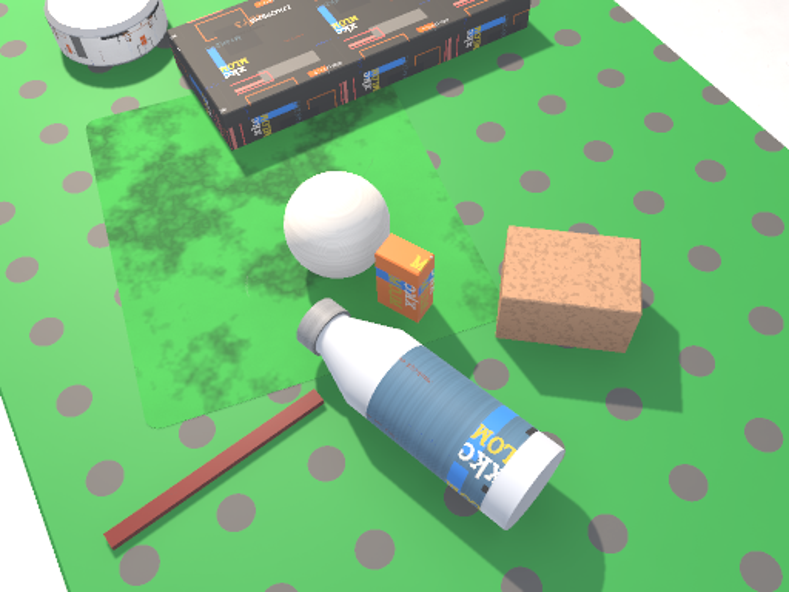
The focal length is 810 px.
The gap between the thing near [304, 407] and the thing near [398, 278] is 6.9 cm.
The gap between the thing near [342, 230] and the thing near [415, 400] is 2.0 cm.
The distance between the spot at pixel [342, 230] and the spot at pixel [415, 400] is 10.9 cm.
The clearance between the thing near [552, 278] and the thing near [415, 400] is 4.5 cm.
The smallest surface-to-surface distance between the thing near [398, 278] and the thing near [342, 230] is 0.7 cm.
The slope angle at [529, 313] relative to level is 90°.
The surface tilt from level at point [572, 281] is 0°.
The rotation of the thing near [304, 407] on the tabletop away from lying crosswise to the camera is 38°.
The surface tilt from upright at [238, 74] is 90°.
